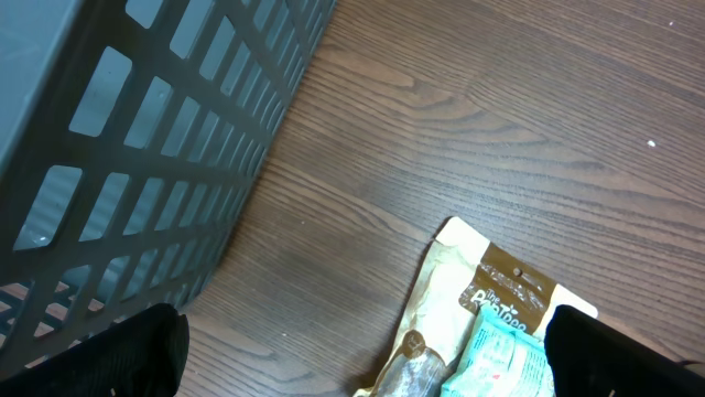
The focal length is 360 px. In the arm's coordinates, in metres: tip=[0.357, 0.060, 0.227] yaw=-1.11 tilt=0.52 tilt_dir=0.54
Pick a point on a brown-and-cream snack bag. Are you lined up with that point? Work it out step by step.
Brown-and-cream snack bag: pixel (474, 276)
Going straight down, the gripper lands at: (364, 252)
Offset right in the image ≈ 0.096 m
Offset up in the image ≈ -0.019 m
Image right, in the arm's axes = (cos(yaw), sin(yaw)) = (cos(-1.11), sin(-1.11)) = (0.445, -0.896)
Image up, in the arm's axes = (-sin(yaw), cos(yaw)) = (0.896, 0.445)
Move = offset right × image right + offset up × image up = 0.096 × (0.445, -0.896) + (-0.019) × (0.896, 0.445) = (0.026, -0.094) m
Target = tip + move = (0.357, 0.060) + (0.026, -0.094) = (0.383, -0.034) m
Distance to move = √(0.026² + (-0.094)²) = 0.098 m
Lined up (within 0.02 m)? 0.098 ≥ 0.02, so no
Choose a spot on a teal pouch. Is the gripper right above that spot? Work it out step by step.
Teal pouch: pixel (502, 365)
Going straight down, the gripper lands at: (364, 252)
Offset right in the image ≈ 0.110 m
Offset up in the image ≈ -0.084 m
Image right, in the arm's axes = (cos(yaw), sin(yaw)) = (cos(-1.11), sin(-1.11)) = (0.445, -0.896)
Image up, in the arm's axes = (-sin(yaw), cos(yaw)) = (0.896, 0.445)
Move = offset right × image right + offset up × image up = 0.110 × (0.445, -0.896) + (-0.084) × (0.896, 0.445) = (-0.026, -0.136) m
Target = tip + move = (0.357, 0.060) + (-0.026, -0.136) = (0.331, -0.076) m
Distance to move = √((-0.026)² + (-0.136)²) = 0.138 m
Lined up (within 0.02 m)? 0.138 ≥ 0.02, so no
